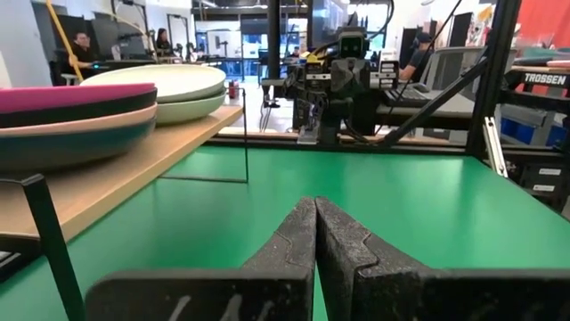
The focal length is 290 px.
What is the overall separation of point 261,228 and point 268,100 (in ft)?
2.53

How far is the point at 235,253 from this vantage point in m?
0.37

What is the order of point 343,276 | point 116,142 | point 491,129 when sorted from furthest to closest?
point 491,129 > point 116,142 > point 343,276

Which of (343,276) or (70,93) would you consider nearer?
(343,276)

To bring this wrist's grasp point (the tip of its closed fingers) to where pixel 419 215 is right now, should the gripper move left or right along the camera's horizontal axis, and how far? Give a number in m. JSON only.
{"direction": "right", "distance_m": 0.202}

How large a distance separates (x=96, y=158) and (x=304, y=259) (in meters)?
0.22

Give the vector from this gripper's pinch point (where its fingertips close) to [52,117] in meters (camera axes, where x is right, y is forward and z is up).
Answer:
(-0.160, 0.072, 0.048)

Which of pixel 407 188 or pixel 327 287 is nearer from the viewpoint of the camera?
pixel 327 287

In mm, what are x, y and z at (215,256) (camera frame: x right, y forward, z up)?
(-92, 371, -121)

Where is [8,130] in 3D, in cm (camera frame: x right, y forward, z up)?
(-16.6, 17.0, 1.9)

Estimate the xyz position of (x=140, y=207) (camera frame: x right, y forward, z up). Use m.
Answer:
(-0.249, 0.485, -0.075)

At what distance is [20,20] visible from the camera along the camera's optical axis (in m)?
4.95

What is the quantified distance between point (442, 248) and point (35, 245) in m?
0.42

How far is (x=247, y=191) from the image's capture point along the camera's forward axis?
0.54 m

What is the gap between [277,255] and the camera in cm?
6.4

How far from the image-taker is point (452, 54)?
1.85 metres

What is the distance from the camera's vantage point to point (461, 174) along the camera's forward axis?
0.61 metres

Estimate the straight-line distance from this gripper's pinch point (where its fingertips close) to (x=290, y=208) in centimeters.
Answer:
37.8

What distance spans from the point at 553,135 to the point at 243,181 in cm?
237.0

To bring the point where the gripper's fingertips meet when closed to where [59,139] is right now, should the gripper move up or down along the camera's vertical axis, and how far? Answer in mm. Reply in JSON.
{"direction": "up", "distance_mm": 34}

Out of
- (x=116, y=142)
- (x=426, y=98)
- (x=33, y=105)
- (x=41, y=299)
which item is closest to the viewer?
(x=33, y=105)

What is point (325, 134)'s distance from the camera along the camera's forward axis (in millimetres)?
760

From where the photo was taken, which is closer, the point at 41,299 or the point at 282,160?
the point at 41,299

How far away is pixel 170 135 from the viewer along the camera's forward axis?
34.0 cm

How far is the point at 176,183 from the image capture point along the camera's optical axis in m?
0.57

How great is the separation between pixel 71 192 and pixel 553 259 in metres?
0.52

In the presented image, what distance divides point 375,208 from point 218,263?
0.881ft
